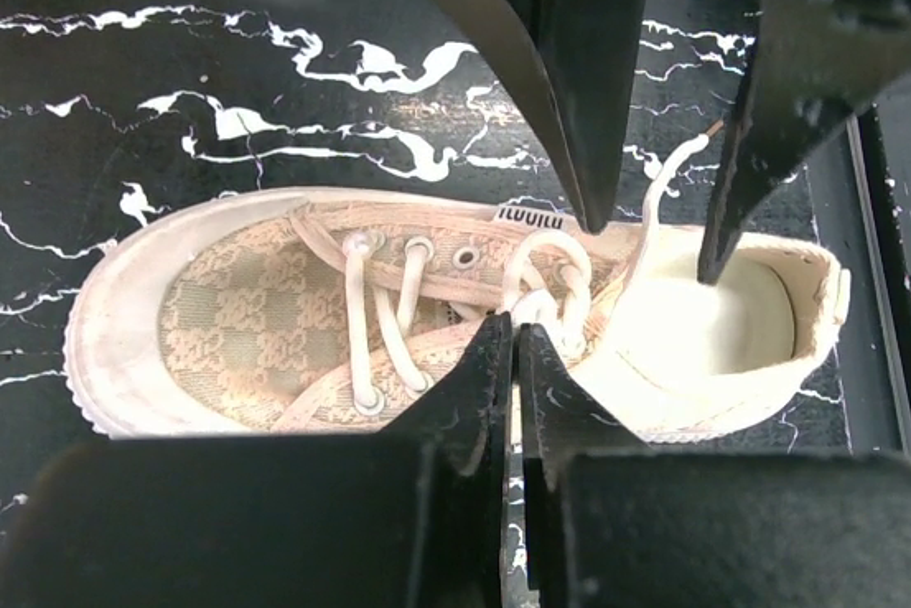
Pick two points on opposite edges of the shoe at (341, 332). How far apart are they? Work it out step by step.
Physical size ≈ 23.0 cm
Edges: (66, 367), (844, 269)
Size in pixels = sqrt((844 - 66)^2 + (367 - 269)^2) = 784 px
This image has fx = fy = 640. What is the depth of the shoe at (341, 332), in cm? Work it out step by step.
Distance = focal length * physical size / size in pixels = 640 * 23.0 / 784 = 18.8 cm
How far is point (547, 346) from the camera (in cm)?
12.7
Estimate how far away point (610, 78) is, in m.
0.15
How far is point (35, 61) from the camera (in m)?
0.24
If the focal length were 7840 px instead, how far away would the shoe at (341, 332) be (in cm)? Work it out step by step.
Distance = focal length * physical size / size in pixels = 7840 * 23.0 / 784 = 230.0 cm
